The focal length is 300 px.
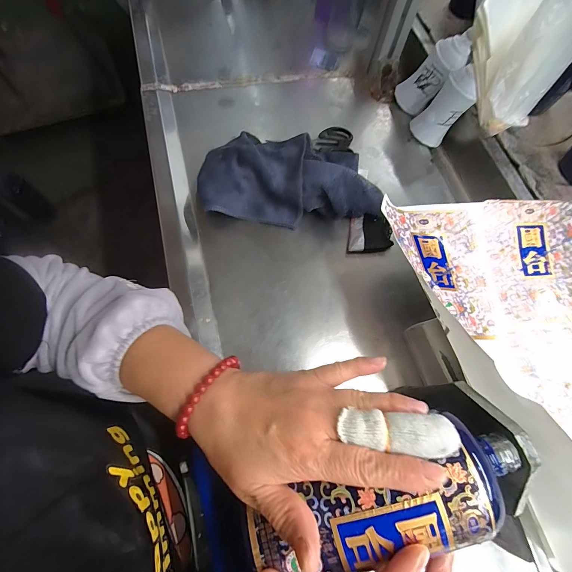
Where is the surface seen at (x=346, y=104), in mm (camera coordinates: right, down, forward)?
(104, -312, 518)

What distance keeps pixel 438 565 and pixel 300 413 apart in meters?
0.135

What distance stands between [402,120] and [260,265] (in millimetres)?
375

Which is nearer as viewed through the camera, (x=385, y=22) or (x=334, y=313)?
(x=334, y=313)

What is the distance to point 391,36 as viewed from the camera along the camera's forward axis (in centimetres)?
47.0

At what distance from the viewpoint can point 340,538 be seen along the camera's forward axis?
18.2 cm

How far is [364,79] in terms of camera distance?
0.531 m

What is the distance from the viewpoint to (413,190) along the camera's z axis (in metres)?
0.474

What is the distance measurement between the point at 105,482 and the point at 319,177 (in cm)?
35.0

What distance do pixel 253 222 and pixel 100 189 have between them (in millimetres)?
1002

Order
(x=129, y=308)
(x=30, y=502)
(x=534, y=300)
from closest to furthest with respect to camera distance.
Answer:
1. (x=30, y=502)
2. (x=129, y=308)
3. (x=534, y=300)

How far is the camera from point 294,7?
65.5 cm

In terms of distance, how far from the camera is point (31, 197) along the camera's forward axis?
961 mm

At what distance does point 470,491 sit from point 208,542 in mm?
215

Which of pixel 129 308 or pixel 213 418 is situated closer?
pixel 213 418

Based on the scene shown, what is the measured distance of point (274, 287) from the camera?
36.6 centimetres

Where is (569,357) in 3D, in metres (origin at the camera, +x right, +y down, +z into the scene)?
(0.306, 0.077, 0.324)

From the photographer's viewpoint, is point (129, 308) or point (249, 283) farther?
point (249, 283)

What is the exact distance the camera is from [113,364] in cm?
23.5

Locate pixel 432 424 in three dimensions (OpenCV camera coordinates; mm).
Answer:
(91, 86, 187)

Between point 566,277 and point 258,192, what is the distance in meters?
0.391

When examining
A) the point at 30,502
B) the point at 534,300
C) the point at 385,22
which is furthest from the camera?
the point at 385,22

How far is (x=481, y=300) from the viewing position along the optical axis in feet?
1.086
